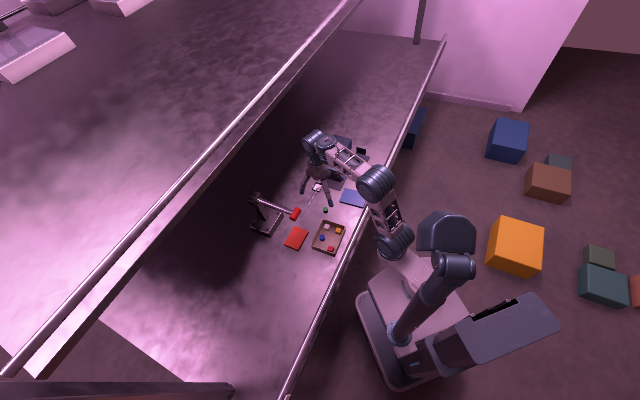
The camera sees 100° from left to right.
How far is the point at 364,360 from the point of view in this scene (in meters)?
1.626

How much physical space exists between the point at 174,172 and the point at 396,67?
179.9 centimetres

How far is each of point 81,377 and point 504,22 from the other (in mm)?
3938

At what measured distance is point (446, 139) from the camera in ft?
8.293

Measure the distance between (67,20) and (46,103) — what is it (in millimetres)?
985

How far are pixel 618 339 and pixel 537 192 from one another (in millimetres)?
980

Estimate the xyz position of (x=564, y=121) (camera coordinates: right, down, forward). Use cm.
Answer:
(223.9, -71.9, 248.7)

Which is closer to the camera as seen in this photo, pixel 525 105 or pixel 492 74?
pixel 492 74

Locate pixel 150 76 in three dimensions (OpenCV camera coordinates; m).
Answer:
(-0.753, -0.548, 1.205)

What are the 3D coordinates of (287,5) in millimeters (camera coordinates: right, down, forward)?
(-175, -1048, 1462)

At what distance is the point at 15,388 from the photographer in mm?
377

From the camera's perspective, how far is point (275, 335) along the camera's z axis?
1094 mm

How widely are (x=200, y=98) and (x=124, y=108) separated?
1.037 ft

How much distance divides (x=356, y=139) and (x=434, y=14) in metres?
1.551

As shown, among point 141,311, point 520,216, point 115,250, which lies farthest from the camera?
point 520,216

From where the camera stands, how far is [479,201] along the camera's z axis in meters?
2.130

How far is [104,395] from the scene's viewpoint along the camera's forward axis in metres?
0.484

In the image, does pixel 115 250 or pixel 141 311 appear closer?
pixel 115 250

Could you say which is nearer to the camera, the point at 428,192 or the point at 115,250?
the point at 115,250

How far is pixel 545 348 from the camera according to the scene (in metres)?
1.558

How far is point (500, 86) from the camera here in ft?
8.222

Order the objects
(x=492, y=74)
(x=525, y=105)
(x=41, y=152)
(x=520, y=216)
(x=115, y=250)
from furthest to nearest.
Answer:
(x=525, y=105)
(x=492, y=74)
(x=520, y=216)
(x=41, y=152)
(x=115, y=250)

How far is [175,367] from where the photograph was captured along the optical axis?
3.511 ft
